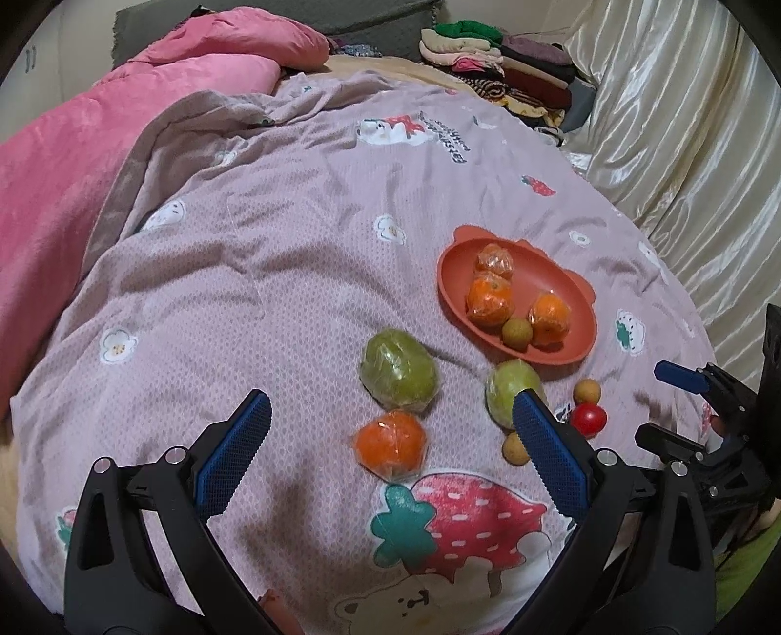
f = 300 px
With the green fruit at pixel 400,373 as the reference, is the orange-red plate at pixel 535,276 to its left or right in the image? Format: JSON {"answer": "right"}
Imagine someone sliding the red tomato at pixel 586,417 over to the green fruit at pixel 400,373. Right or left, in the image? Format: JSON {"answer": "left"}
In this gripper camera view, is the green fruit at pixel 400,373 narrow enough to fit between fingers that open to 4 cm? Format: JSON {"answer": false}
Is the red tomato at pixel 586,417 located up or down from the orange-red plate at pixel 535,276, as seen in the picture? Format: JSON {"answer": "down"}
